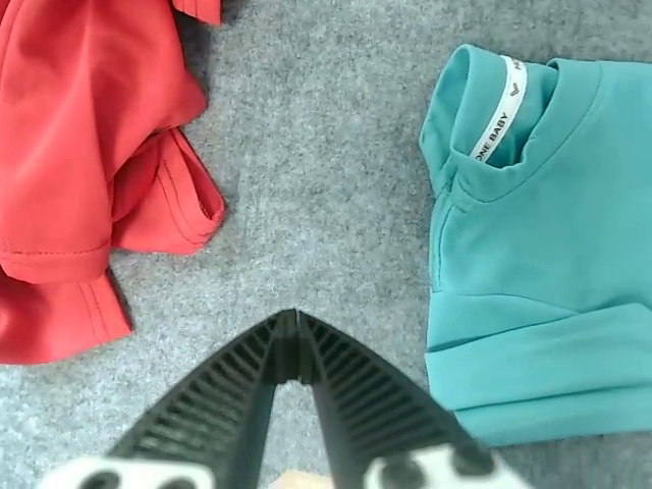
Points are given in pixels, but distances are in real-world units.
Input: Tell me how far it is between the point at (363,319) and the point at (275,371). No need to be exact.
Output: Approximately 0.13 meters
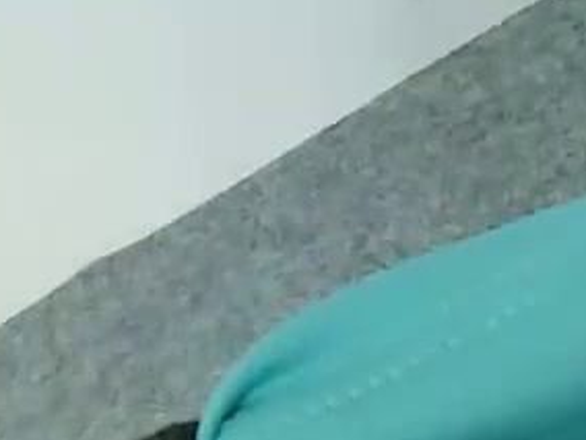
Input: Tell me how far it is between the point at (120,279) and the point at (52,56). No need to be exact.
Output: Approximately 0.12 meters
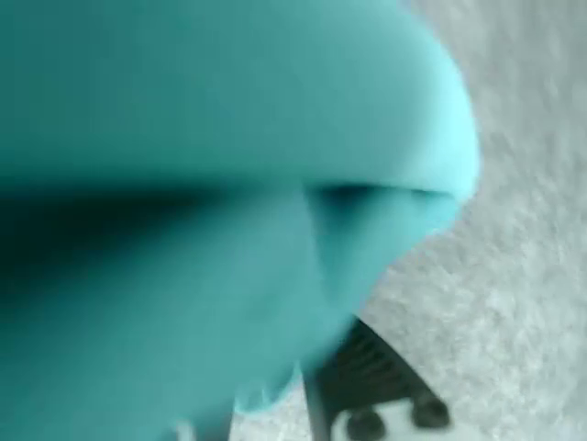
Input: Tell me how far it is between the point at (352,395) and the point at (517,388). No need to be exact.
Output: Approximately 0.20 meters
